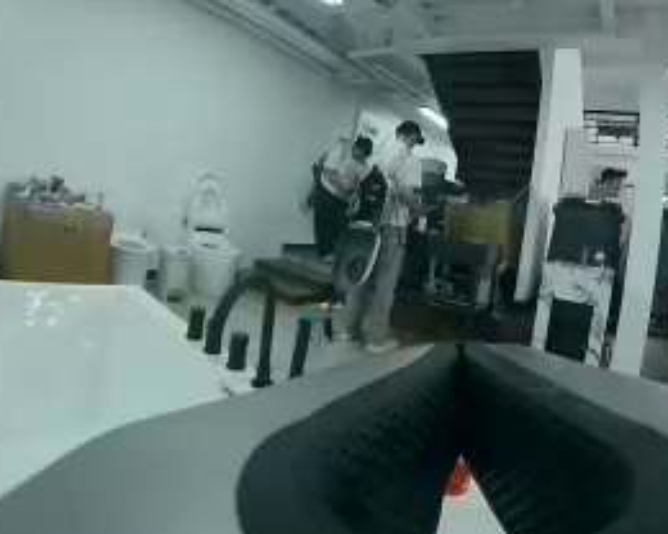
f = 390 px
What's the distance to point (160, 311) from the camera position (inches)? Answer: The depth is 64.1in.
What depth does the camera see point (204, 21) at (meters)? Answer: Maybe 3.917m.
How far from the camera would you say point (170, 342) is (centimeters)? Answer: Roughly 137.7cm from the viewpoint.
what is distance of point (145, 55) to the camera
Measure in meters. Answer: I'd say 3.636m.
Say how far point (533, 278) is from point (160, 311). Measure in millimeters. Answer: 3523mm or so.
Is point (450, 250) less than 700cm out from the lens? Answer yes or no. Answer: Yes.
